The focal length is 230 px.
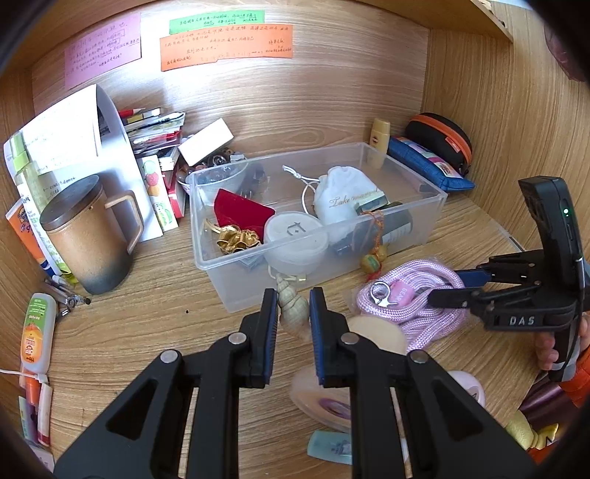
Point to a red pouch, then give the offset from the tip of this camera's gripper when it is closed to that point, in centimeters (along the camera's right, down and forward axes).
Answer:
[240, 210], offset (-6.2, -6.7, 12.3)

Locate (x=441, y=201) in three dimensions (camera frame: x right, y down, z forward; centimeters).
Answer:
(16.3, -4.1, 21.2)

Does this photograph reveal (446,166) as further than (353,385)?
Yes

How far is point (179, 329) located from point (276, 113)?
346 millimetres

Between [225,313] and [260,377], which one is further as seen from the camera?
[225,313]

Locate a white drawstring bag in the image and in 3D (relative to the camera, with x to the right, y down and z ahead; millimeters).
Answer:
[346, 195], at (62, -51, 261)

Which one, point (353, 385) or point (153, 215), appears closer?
point (353, 385)

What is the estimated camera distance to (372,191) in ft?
0.871

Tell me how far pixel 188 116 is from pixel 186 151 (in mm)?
85

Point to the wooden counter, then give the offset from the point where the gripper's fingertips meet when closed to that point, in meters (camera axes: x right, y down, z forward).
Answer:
[147,324], offset (-0.143, 0.050, 0.044)

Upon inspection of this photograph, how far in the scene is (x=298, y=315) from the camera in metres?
0.116

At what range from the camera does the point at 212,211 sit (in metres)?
0.299

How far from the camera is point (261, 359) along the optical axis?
0.238 ft

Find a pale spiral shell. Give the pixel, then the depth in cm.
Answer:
(292, 307), 11.8 cm

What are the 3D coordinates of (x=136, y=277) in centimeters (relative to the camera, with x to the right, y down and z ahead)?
(-18.6, 4.6, 21.7)

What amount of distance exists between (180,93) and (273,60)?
15.5 cm

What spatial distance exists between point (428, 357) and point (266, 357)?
59mm

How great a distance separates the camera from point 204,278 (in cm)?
22.3

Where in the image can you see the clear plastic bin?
[423, 224]

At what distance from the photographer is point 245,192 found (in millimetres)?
302

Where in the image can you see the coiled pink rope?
[412, 313]

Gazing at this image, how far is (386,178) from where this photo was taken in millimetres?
296

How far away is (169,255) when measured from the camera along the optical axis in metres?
0.246
